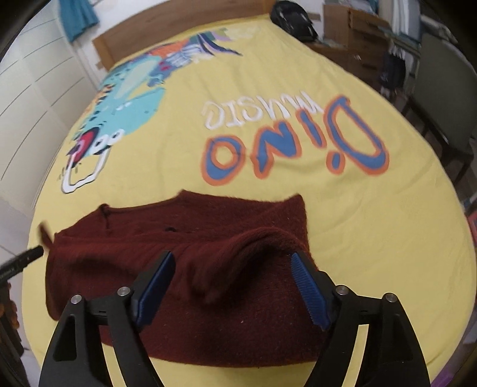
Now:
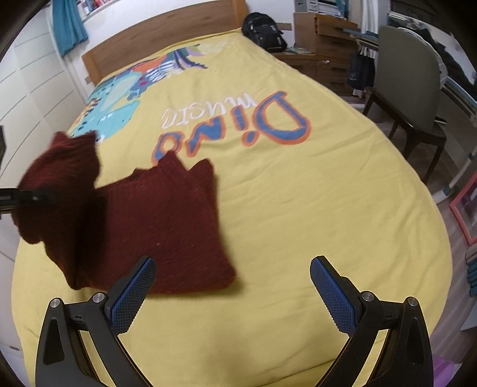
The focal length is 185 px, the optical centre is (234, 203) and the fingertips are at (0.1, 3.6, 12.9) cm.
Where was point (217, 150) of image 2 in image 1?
[297, 174]
